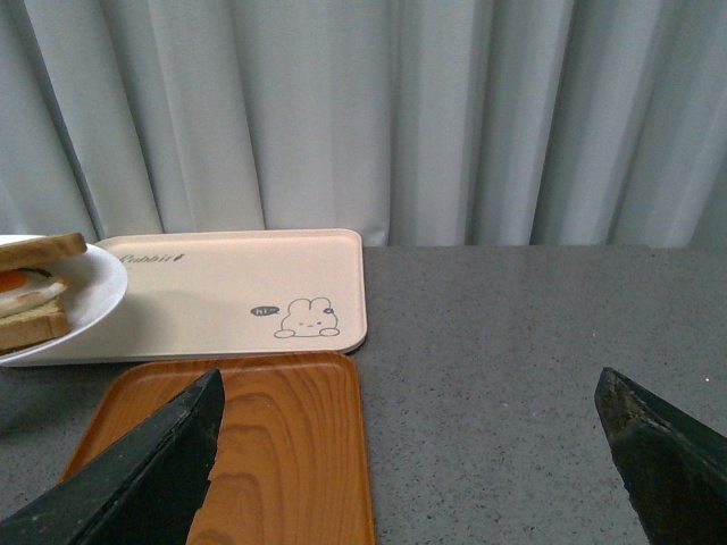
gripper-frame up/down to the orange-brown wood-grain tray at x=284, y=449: Down by 221 millimeters
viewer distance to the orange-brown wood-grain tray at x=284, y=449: 350 millimeters
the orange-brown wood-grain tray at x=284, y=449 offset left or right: Left by 71 millimeters
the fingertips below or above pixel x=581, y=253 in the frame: Below
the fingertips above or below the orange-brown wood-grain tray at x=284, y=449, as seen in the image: Above
